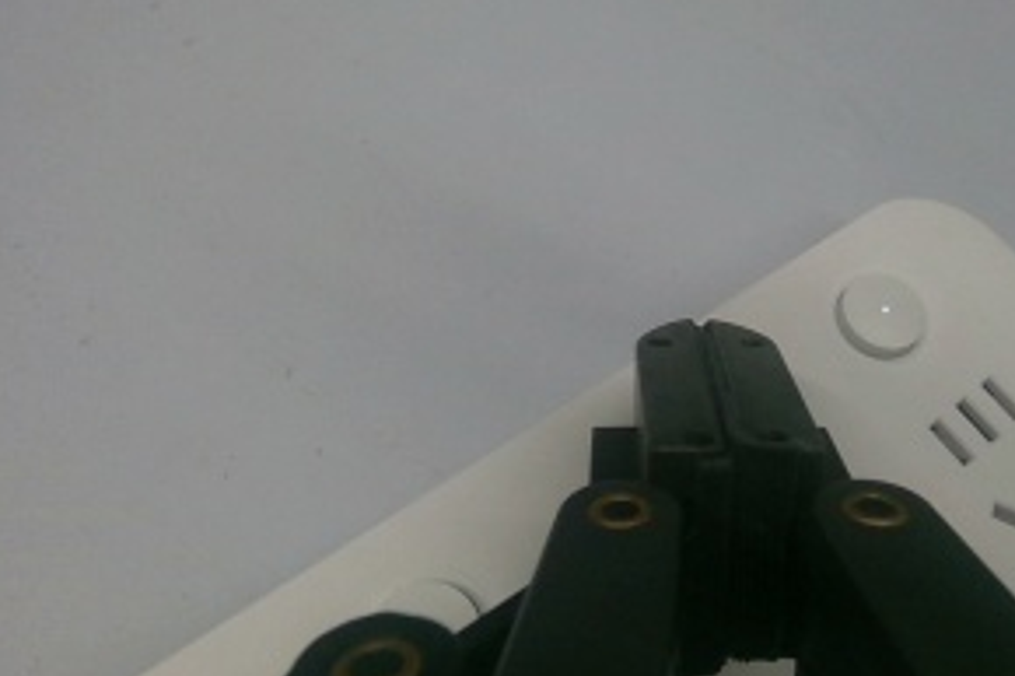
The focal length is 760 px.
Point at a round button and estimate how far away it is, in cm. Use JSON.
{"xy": [880, 313], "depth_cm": 12.3}
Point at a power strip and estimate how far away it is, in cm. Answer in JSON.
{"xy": [978, 401], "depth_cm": 12.0}
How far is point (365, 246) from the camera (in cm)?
15.1
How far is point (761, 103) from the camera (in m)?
0.18
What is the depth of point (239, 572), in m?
0.12
